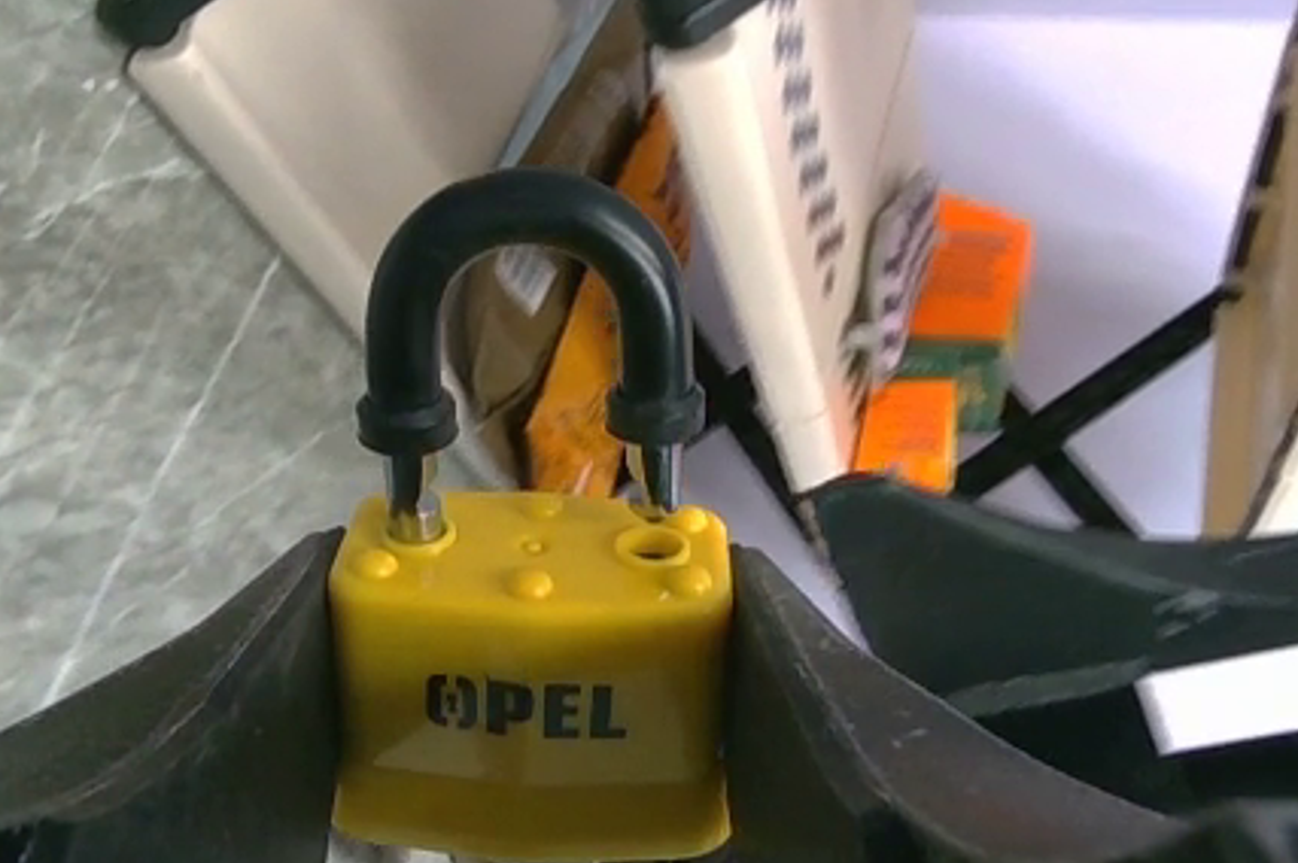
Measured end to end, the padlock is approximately 2.9 inches.
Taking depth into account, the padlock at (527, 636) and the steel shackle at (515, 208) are 1.7 inches apart.
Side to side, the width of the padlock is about 1.6 inches.
